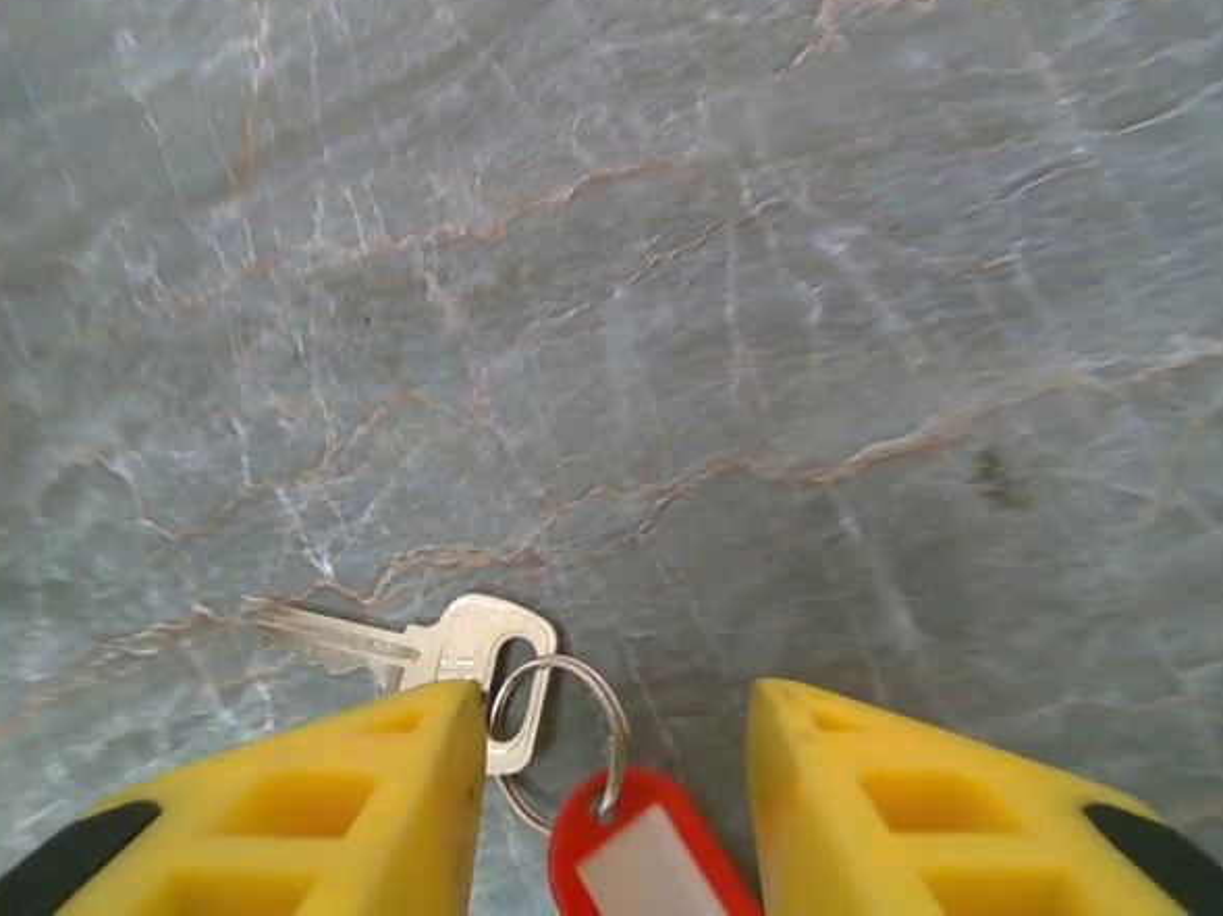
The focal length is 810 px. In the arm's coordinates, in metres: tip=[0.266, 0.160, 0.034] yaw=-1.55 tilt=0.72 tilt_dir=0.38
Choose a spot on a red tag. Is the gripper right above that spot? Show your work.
Red tag: at (655, 863)
Spot straight below the gripper: (664, 691)
Offset right in the picture ≈ -0.002 m
Offset up in the picture ≈ -0.022 m
Picture right, in the arm's axes = (cos(yaw), sin(yaw)) = (cos(-1.55), sin(-1.55)) = (0.021, -1.000)
Picture up, in the arm's axes = (-sin(yaw), cos(yaw)) = (1.000, 0.021)
Move = offset right × picture right + offset up × picture up = -0.002 × (0.021, -1.000) + (-0.022) × (1.000, 0.021) = (-0.022, 0.002) m
New position = tip + move = (0.266, 0.160) + (-0.022, 0.002) = (0.244, 0.162) m
Distance to move = √((-0.022)² + 0.002²) = 0.022 m
Lined up (within 0.02 m)? 0.022 ≥ 0.02, so no
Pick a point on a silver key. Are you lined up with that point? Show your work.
Silver key: at (470, 634)
Spot straight below the gripper: (664, 691)
Offset right in the picture ≈ -0.031 m
Offset up in the picture ≈ 0.008 m
Picture right, in the arm's axes = (cos(yaw), sin(yaw)) = (cos(-1.55), sin(-1.55)) = (0.021, -1.000)
Picture up, in the arm's axes = (-sin(yaw), cos(yaw)) = (1.000, 0.021)
Move = offset right × picture right + offset up × picture up = -0.031 × (0.021, -1.000) + 0.008 × (1.000, 0.021) = (0.007, 0.031) m
New position = tip + move = (0.266, 0.160) + (0.007, 0.031) = (0.273, 0.191) m
Distance to move = √(0.007² + 0.031²) = 0.032 m
Lined up (within 0.02 m)? 0.032 ≥ 0.02, so no
